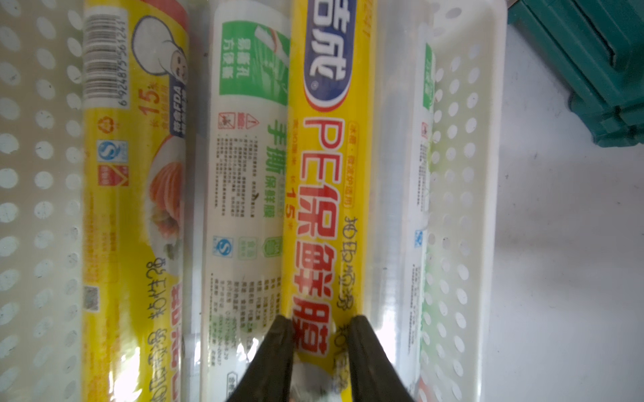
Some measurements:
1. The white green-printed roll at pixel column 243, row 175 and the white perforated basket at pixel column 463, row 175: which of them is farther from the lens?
white perforated basket
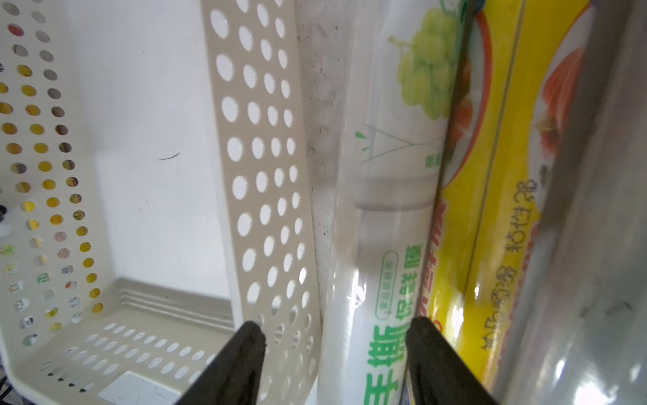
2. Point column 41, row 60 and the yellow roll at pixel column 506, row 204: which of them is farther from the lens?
point column 41, row 60
